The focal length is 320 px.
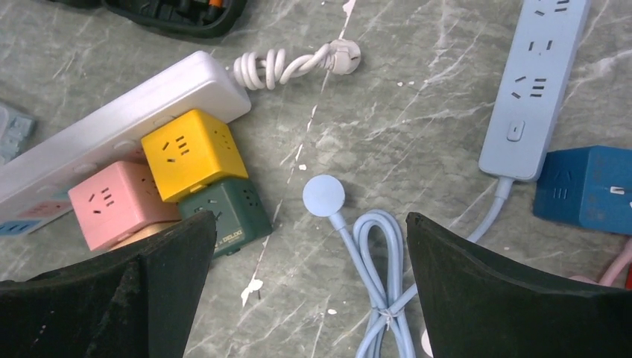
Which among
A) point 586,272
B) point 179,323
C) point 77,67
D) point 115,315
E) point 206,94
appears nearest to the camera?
point 115,315

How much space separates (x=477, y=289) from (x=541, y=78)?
0.807ft

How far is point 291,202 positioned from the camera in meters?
0.319

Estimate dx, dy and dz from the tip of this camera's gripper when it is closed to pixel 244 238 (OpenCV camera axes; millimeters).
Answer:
(-57, 31, 115)

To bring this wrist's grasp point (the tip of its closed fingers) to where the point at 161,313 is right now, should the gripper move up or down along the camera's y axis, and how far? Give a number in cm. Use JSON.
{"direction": "down", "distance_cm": 2.3}

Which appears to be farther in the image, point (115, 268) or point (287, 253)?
point (287, 253)

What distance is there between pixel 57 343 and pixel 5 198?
0.299m

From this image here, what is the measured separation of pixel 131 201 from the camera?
271mm

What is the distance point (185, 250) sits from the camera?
11.6 centimetres

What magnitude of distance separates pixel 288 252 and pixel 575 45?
299 mm

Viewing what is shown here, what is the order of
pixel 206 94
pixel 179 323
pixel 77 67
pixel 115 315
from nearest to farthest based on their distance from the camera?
pixel 115 315 → pixel 179 323 → pixel 206 94 → pixel 77 67

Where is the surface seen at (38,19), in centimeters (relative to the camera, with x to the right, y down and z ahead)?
(-31.7, -17.7, 35.8)

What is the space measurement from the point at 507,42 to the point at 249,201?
0.275 metres

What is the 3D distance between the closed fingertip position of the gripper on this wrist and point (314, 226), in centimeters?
16.9

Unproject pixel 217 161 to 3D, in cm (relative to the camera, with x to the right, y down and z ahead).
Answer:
(-8.5, -1.3, 26.2)

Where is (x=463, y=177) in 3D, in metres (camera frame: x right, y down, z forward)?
(0.130, 0.000, 0.298)

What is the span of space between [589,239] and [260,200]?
0.991 ft

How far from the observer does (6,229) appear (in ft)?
1.049

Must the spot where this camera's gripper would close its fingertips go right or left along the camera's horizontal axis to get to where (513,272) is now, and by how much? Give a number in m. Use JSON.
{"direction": "right", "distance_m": 0.053}

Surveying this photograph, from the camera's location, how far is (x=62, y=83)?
0.354 metres

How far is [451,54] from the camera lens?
0.984ft

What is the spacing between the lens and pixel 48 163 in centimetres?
26.4

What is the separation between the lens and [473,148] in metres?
0.297

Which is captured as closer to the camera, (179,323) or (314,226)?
(179,323)

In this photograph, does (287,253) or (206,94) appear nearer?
(206,94)

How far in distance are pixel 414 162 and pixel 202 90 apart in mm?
195

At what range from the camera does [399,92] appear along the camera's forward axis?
0.306 m
